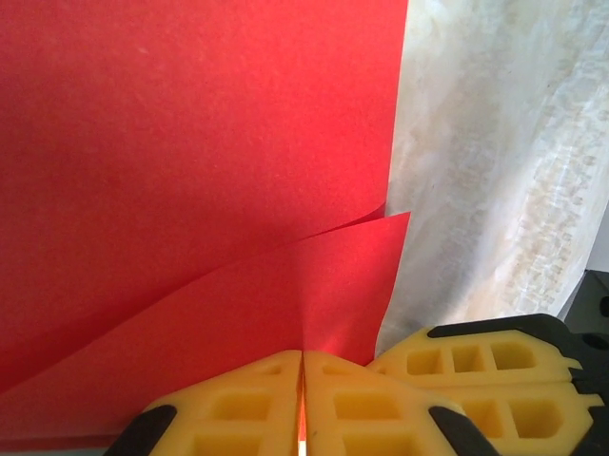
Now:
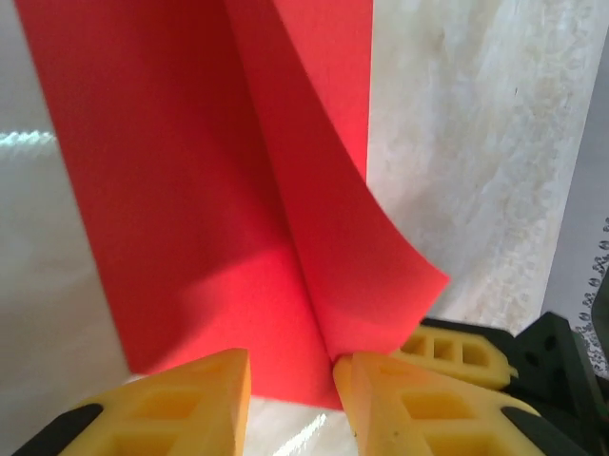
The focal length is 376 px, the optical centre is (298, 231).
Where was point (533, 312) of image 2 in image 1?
[583, 253]
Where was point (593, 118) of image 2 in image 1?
out of view
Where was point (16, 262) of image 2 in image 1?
out of view
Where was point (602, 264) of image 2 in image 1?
out of view
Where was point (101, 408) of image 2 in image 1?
on the gripper
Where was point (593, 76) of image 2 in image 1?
out of view
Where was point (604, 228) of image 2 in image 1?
out of view
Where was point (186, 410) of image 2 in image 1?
on the gripper
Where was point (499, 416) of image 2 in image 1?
on the gripper
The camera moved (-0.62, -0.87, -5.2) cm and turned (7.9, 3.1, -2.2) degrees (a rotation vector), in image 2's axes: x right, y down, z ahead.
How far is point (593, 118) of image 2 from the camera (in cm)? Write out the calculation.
Same point in image 1: out of view, so can't triangulate
Depth by eye ≈ 48.0 cm
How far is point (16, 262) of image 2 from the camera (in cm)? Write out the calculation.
Same point in image 1: out of view, so can't triangulate
Depth by eye ≈ 7.0 cm
